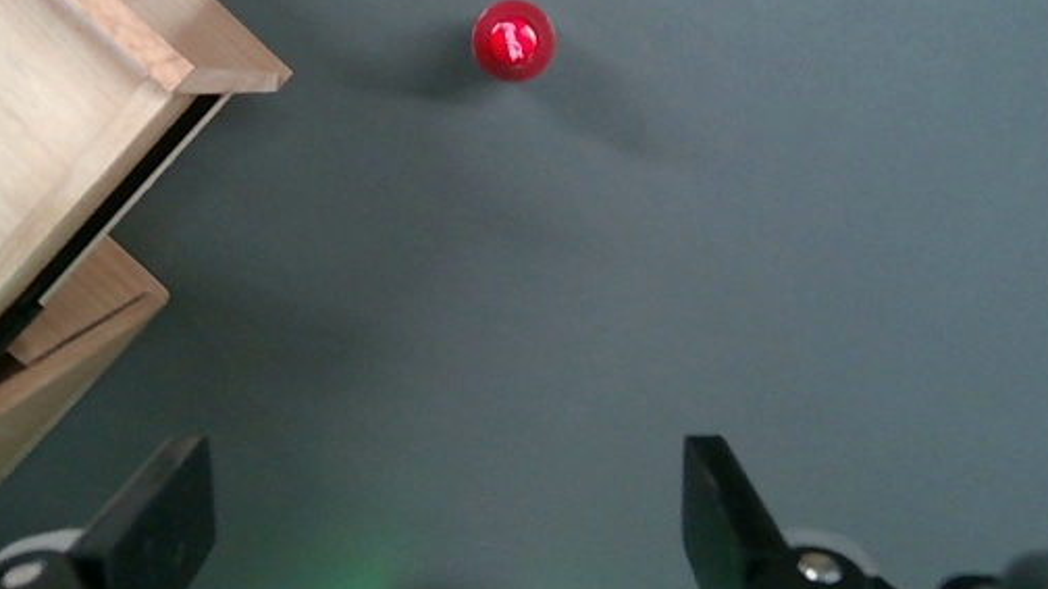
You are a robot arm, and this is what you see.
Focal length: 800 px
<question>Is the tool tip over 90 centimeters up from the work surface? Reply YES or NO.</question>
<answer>NO</answer>
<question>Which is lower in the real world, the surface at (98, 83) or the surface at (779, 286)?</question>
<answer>It's the surface at (779, 286).</answer>
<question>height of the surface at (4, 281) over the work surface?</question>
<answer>It's 27.8 centimeters up.</answer>
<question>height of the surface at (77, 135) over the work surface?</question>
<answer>Its height is 21.5 centimeters.</answer>
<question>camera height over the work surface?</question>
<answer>It's 62.7 centimeters up.</answer>
